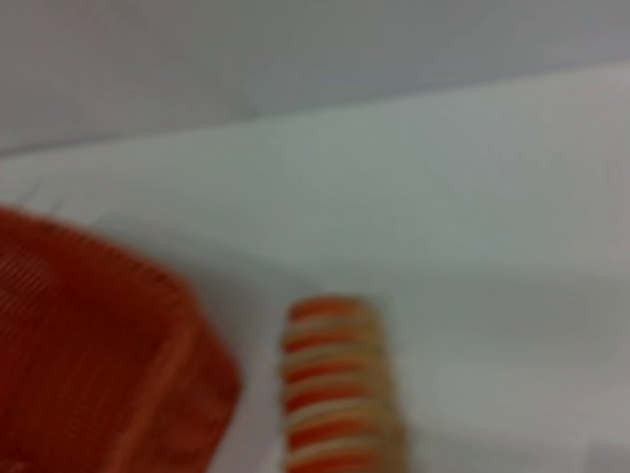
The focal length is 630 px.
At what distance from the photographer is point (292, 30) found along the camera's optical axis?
408mm

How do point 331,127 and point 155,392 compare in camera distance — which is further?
point 331,127

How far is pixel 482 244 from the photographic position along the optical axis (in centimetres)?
34.8

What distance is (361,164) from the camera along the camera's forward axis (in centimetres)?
42.9

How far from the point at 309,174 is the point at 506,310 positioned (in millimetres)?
183

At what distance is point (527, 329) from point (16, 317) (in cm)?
40.3

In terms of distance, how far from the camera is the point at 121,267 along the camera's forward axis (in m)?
0.38

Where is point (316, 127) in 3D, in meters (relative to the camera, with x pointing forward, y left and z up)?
(0.472, -0.001, 0.081)

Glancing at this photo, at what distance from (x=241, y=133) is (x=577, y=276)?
0.982 feet

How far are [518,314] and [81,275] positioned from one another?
1.048ft

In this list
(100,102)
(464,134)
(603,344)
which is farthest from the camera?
(100,102)

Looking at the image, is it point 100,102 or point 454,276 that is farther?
point 100,102

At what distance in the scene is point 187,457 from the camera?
0.35 meters

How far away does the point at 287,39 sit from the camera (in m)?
0.42

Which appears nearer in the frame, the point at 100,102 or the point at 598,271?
the point at 598,271

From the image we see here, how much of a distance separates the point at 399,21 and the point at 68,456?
36.8 centimetres

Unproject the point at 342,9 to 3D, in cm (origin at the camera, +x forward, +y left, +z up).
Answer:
(37.8, -1.6, 13.4)

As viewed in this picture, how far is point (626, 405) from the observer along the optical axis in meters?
0.28

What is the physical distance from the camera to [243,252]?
0.45 metres

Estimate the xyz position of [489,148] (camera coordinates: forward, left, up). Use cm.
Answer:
(37.7, -10.3, 5.2)

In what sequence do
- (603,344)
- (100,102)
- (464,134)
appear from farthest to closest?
(100,102) > (464,134) > (603,344)

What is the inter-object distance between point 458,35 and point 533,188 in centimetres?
10.1

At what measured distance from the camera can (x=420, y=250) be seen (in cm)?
36.9
